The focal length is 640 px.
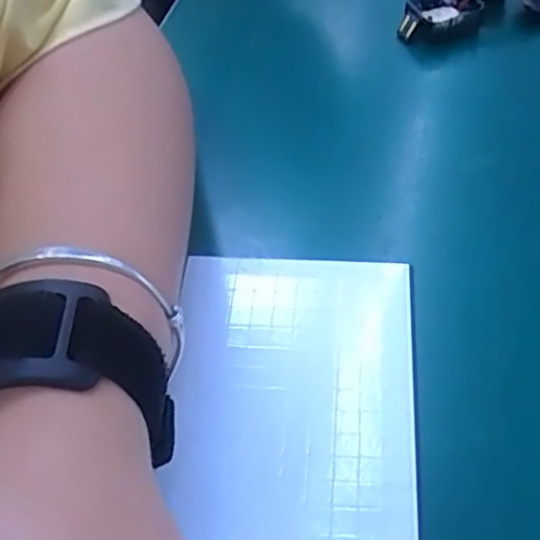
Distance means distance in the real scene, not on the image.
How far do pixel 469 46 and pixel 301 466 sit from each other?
0.873 feet

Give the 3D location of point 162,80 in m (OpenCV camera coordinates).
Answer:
(-0.040, -0.072, 0.256)

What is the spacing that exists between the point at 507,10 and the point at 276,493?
0.318m

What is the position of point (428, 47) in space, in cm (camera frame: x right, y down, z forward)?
(9.5, -13.2, 38.3)

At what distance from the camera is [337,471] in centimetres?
22.0

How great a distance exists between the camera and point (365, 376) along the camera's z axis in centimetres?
24.1

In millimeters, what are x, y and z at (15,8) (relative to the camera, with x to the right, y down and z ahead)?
(-85, -87, 232)

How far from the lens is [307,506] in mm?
214

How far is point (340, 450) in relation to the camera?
225 millimetres

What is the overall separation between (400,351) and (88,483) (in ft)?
0.465

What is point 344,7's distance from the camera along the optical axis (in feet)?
1.452

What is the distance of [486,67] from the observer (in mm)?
398

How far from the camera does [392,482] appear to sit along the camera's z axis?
0.215 meters

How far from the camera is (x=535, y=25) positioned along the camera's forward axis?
38.3 centimetres

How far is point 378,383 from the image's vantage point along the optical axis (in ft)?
0.780

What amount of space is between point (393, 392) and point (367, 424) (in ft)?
0.053

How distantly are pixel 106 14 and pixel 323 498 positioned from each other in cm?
19.2

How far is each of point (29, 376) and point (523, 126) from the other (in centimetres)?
37.9
